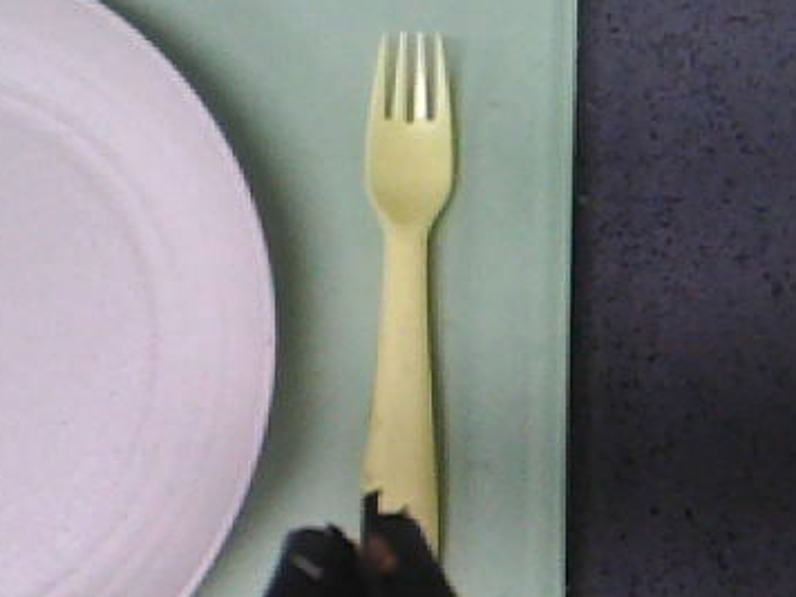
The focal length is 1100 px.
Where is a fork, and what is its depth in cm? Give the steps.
Pixel: (410, 121)
Edge pixels: (406, 510), (410, 34)
Apparent span = sqrt((410 - 406)^2 + (510 - 34)^2) = 476 px
Physical span: about 13.8 cm
Depth = focal length * physical span / apparent span = 1100 * 13.8 / 476 = 31.9 cm
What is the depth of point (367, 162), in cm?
31.7
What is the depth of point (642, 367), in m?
0.306
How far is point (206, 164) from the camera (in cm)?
30.0
